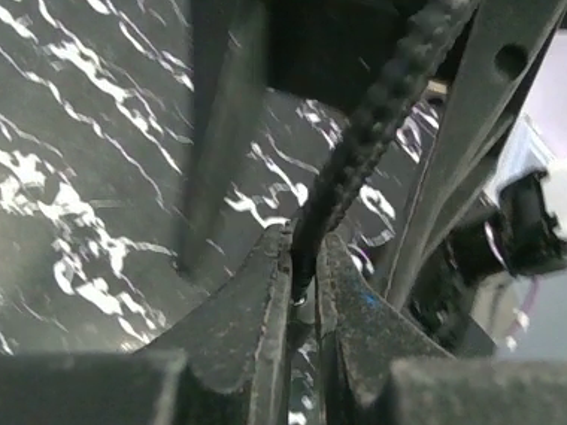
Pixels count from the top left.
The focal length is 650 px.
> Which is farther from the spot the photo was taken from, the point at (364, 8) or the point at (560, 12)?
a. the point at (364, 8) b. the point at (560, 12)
a.
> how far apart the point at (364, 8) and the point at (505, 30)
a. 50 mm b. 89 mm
a.
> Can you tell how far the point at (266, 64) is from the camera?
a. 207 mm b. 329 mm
a.
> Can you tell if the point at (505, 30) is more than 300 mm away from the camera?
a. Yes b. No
b.
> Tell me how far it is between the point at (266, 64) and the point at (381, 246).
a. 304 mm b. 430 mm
b.
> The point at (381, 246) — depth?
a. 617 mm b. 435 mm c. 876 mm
a.
